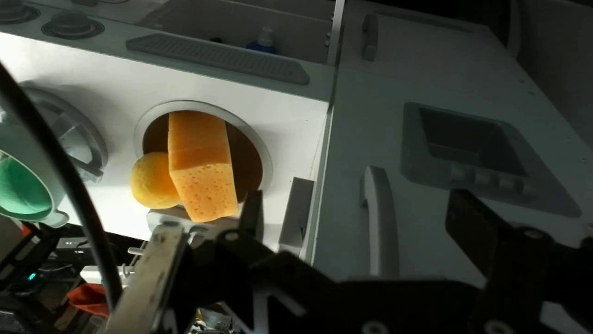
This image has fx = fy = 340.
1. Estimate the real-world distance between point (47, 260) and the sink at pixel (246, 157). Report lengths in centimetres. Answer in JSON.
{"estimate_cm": 249.3}
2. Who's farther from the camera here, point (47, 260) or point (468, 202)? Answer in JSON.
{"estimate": "point (47, 260)"}
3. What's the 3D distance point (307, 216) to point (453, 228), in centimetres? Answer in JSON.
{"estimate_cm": 11.5}
